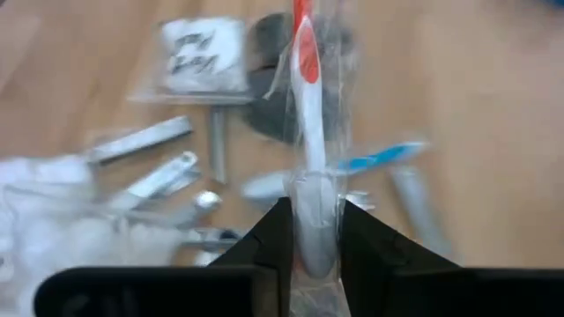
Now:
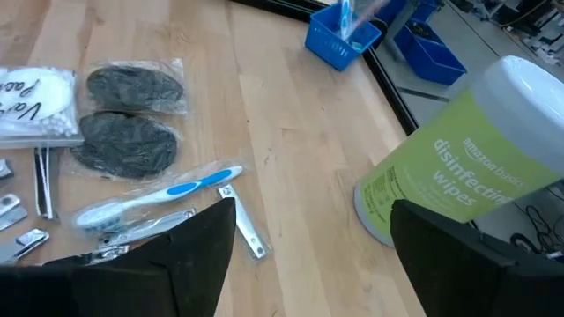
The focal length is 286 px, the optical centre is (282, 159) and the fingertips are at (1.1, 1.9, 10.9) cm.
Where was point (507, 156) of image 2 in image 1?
out of view
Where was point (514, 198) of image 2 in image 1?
out of view
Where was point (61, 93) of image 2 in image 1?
[232, 45]
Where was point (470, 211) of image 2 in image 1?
out of view
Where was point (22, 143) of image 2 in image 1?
[199, 99]
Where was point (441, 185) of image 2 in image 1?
out of view
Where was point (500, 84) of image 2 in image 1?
out of view
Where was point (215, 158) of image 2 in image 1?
[391, 131]
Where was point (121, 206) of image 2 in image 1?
[284, 179]
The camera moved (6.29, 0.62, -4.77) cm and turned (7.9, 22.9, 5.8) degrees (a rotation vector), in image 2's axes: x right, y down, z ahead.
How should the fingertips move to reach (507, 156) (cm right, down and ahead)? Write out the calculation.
In image 1: out of view, so can't triangulate
Depth: about 21.6 cm
Right of the camera: about 17.2 cm
Down from the camera: about -0.3 cm
From the fingertips = (right, down, depth) - fingertips = (17.2, -0.3, 21.6) - (1.1, 1.9, 10.9) = (16.1, -2.2, 10.7) cm
Between the fingers? no
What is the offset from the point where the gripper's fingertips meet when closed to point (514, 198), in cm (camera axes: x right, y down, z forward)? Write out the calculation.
In image 1: out of view, so can't triangulate
Depth: about 24.4 cm
Right of the camera: about 20.0 cm
Down from the camera: about 3.3 cm
From the fingertips = (right, down, depth) - fingertips = (20.0, 3.3, 24.4) - (1.1, 1.9, 10.9) = (18.9, 1.4, 13.5) cm
Between the fingers? no
